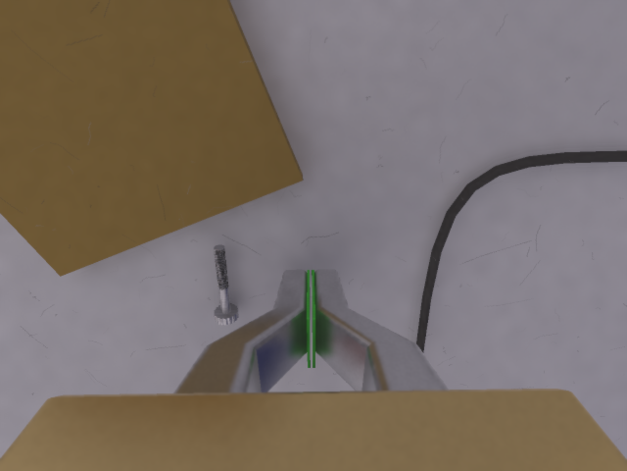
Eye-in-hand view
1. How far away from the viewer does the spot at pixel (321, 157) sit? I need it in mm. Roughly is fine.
The depth is 106 mm.
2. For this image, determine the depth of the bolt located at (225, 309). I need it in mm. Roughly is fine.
It's 125 mm away.
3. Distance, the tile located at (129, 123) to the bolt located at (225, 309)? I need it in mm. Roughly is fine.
approx 73 mm
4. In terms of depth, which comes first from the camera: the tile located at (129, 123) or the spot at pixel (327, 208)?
The tile located at (129, 123).
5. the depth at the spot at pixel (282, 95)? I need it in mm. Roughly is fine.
It's roughly 96 mm from the lens.
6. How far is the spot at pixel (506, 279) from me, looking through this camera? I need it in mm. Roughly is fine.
Roughly 133 mm.
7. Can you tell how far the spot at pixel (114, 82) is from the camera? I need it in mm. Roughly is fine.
Somewhere near 87 mm.
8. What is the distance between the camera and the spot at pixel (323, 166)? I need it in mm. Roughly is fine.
It's about 107 mm away.
